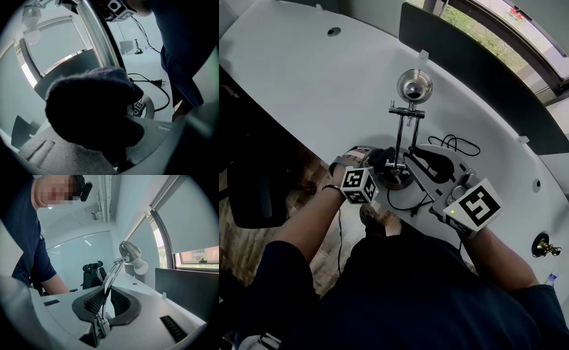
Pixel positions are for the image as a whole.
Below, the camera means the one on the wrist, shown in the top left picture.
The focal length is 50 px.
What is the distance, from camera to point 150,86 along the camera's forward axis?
0.184 metres

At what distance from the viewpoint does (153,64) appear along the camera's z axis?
0.294 m

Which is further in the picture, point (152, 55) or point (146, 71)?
point (152, 55)

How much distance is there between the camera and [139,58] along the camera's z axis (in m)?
0.464

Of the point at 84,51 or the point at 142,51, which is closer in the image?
the point at 84,51

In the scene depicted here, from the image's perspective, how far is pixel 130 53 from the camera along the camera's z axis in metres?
0.755

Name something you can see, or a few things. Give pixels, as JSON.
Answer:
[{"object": "cloth", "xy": [92, 110]}]

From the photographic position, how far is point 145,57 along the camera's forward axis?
16.84 inches

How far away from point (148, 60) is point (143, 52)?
423 millimetres

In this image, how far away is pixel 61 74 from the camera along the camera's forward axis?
12.12 inches

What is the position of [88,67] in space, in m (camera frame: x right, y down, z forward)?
(-0.200, -0.187, 0.460)

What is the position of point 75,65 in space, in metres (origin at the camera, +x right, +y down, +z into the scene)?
(-0.285, -0.186, 0.377)

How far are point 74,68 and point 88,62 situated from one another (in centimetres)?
14.6

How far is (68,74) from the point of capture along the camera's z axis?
1.150 feet

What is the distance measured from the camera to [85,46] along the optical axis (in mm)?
618

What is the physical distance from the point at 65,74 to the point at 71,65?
8.6cm

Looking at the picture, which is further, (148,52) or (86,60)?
(148,52)

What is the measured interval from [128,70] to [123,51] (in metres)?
0.769
